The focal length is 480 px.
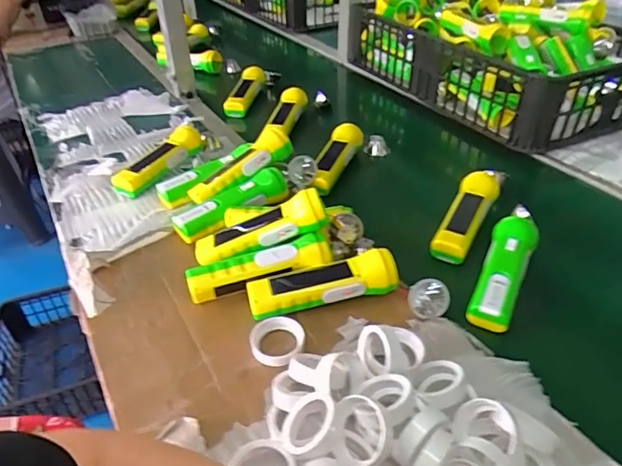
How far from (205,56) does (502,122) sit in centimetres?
54.8

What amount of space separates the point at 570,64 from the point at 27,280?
4.986 ft

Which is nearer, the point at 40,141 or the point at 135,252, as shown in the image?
the point at 135,252

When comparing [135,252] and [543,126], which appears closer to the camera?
[135,252]

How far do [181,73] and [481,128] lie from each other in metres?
0.521

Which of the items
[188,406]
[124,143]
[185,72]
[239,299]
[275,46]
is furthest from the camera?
[275,46]

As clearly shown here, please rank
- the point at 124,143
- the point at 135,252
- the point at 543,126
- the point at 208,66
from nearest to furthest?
the point at 135,252 < the point at 543,126 < the point at 124,143 < the point at 208,66

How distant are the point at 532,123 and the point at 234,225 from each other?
0.450m

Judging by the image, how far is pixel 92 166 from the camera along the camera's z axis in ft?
2.304

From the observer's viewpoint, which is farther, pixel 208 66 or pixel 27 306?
pixel 27 306

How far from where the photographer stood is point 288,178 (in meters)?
0.693

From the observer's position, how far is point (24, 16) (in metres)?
0.878

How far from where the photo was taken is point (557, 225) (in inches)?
40.92

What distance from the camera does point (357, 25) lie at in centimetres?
90.1

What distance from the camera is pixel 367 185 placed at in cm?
104.5

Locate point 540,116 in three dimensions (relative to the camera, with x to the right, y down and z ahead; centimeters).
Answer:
(32.7, -16.6, 68.6)

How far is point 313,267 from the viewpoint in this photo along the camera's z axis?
0.534 m

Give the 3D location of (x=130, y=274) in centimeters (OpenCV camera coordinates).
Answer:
(-21.8, 5.1, 58.1)

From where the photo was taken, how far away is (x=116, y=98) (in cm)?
83.0

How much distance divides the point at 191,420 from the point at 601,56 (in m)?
0.763

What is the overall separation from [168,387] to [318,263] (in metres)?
0.198

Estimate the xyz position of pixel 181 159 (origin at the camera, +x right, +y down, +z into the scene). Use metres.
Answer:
(-0.194, -0.110, 0.720)

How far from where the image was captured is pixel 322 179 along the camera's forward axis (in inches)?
27.07
